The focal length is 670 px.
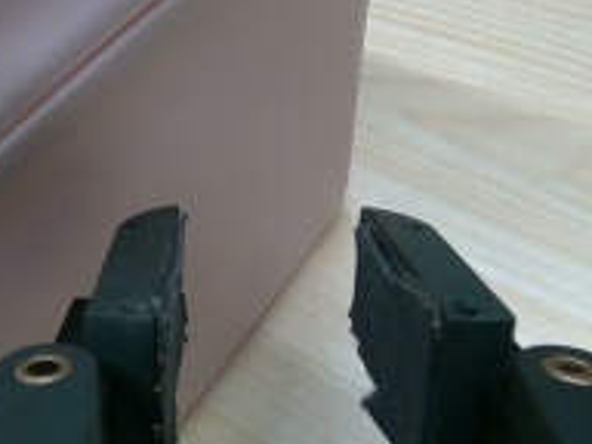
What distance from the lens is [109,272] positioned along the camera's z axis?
7.8cm

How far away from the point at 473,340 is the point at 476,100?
20.4 centimetres

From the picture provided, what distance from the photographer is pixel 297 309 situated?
0.207 metres

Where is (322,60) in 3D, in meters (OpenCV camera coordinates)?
(0.006, -0.038, 0.160)

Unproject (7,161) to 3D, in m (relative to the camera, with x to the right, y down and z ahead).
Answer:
(-0.038, -0.008, 0.084)

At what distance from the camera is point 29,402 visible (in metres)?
0.061

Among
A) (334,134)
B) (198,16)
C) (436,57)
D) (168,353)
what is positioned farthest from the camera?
(436,57)

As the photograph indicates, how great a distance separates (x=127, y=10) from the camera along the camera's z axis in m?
0.092

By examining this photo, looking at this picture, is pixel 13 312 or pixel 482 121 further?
pixel 482 121

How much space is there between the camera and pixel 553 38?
28.6 centimetres

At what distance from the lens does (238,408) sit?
0.617 feet

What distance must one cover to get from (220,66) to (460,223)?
0.422 feet

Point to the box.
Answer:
(23, 81)

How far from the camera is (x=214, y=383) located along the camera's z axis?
192 mm

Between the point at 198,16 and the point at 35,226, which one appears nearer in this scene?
the point at 35,226

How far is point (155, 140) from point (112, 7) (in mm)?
19

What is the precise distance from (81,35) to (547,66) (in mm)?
230

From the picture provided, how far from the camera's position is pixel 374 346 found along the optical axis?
3.71 inches
